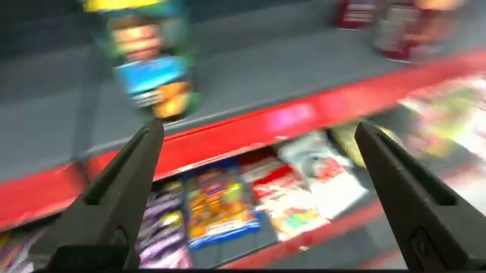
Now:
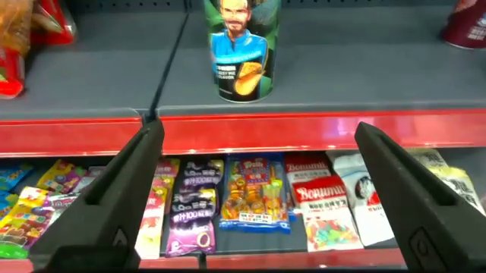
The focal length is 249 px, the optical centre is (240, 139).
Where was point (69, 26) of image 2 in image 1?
out of view
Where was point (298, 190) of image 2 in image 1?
[255, 188]
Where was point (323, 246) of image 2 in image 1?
[292, 231]
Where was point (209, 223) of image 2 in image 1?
[181, 247]
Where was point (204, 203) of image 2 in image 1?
[167, 231]
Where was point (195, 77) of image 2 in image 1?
[121, 109]
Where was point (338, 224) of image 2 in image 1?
[300, 207]
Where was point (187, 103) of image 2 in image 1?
[119, 137]
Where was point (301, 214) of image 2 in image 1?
[263, 210]
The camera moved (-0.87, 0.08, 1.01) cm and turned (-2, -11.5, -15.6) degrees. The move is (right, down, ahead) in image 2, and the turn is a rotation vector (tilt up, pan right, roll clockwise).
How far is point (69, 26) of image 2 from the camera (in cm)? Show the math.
Match in image 1: out of view, so can't triangulate
Depth by eye ~ 34.1 cm
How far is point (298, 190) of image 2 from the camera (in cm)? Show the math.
Match in image 1: (255, 188)
Lens distortion: small
Without the rotation = (255, 188) rotated by (2, 11.5, 15.6) degrees = (292, 189)
Parallax in x = 292 - 298 = -6 px, too small to triangulate
Depth by eye ~ 60.2 cm
